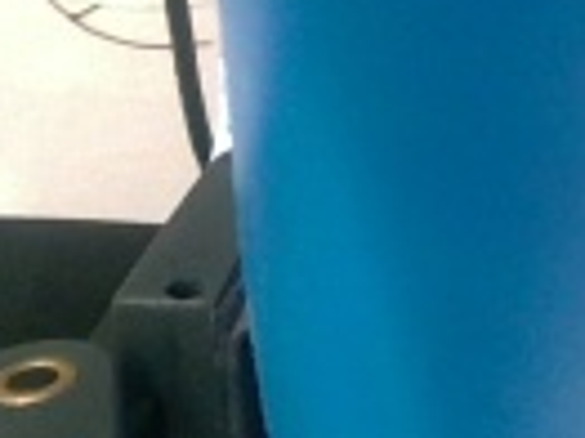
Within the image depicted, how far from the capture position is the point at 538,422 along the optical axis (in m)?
0.057

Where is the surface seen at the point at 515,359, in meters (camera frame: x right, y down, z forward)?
(0.013, 0.008, 0.055)

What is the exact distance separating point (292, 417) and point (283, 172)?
2.2 centimetres

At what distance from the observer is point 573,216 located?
0.048 m

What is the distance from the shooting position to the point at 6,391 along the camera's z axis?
78 millimetres

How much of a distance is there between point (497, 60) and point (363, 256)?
16 mm

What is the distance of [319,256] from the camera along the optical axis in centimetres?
5.7

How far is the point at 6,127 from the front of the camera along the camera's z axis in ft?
4.593

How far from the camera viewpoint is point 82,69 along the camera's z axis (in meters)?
1.454

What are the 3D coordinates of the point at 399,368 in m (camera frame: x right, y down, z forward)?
(0.007, 0.009, 0.059)

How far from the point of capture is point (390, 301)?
56 millimetres

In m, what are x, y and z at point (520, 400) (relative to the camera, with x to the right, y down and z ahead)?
(0.013, 0.011, 0.056)

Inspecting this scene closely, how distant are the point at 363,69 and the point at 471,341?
0.018m

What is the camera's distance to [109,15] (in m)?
1.531

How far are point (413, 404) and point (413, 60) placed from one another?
0.94 inches

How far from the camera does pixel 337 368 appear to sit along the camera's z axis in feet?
0.204
